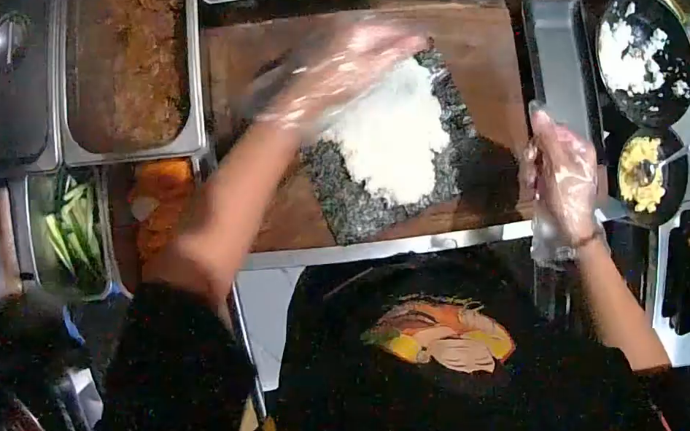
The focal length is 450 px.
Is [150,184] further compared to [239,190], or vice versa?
[150,184]

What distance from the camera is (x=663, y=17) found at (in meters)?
0.496

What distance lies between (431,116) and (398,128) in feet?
0.142

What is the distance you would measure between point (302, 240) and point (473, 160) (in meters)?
0.227

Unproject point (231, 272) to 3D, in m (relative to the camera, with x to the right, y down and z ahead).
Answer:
(-0.093, 0.049, 0.362)

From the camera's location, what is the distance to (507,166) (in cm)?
52.7

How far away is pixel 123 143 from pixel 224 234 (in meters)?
0.269

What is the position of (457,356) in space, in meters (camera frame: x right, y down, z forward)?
(0.079, 0.102, 0.302)

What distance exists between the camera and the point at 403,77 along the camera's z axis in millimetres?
514

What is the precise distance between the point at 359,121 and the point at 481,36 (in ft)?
0.631

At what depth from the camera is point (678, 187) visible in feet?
1.828

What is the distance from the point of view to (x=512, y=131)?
52.3 cm

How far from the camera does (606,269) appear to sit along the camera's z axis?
14.96 inches

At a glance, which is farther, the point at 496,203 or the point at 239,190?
the point at 496,203

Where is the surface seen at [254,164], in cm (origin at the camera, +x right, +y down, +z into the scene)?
(-7.4, -4.1, 36.3)

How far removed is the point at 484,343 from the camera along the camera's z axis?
12.55 inches

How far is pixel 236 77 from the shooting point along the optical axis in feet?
1.681

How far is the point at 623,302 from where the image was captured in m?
0.369

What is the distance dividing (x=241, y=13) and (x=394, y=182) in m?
0.279

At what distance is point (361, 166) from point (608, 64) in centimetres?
38.6
